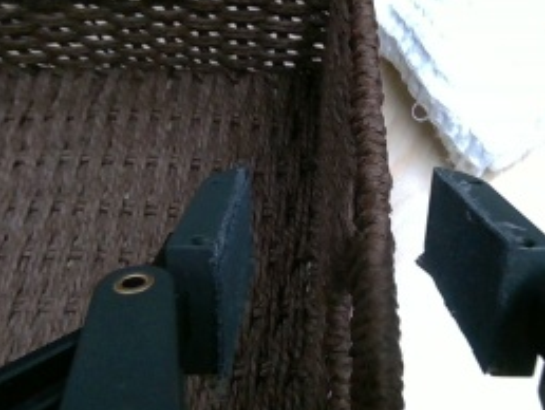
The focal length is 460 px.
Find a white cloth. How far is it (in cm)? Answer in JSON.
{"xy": [489, 77], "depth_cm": 23.8}
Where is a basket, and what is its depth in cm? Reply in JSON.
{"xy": [58, 94], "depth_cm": 27.0}
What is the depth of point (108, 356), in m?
0.06
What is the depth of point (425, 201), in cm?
25.0
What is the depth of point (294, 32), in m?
0.25
